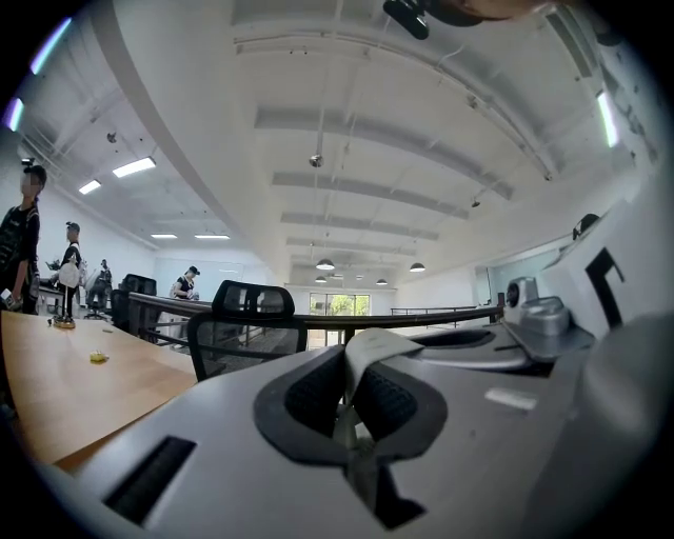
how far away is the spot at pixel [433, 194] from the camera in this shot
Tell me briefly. It's 3.65 metres away.
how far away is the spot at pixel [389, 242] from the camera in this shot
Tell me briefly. It's 5.92 metres away.
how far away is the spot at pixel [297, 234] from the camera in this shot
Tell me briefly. It's 5.43 metres away.
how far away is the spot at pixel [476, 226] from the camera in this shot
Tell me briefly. It's 4.17 metres away.
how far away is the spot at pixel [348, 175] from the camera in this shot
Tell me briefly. It's 3.30 metres away.
